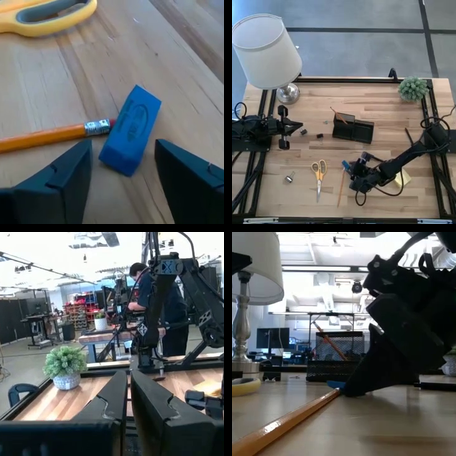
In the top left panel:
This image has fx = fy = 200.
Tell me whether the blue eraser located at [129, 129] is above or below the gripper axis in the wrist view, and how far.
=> Target offset 0.9 cm up.
